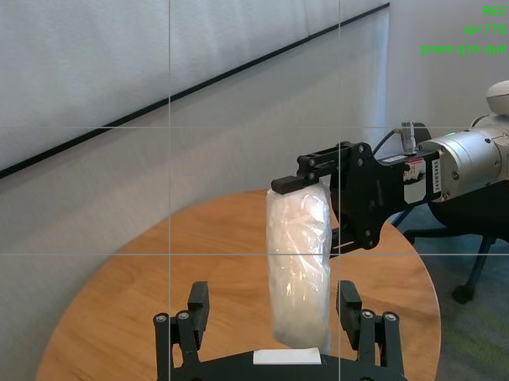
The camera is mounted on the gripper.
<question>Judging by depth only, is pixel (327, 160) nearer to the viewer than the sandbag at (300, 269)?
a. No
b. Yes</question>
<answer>a</answer>
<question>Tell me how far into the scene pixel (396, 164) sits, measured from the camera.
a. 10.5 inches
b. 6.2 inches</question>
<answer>a</answer>
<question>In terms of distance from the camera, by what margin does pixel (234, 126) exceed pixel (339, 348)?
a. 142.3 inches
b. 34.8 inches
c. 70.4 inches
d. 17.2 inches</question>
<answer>d</answer>
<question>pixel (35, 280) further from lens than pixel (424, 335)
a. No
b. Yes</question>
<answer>b</answer>
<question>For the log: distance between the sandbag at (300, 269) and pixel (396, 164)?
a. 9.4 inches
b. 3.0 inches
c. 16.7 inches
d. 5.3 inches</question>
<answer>d</answer>
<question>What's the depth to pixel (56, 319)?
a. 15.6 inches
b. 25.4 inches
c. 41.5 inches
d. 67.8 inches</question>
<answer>b</answer>
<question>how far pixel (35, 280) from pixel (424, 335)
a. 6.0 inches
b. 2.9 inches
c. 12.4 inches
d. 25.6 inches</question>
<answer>d</answer>
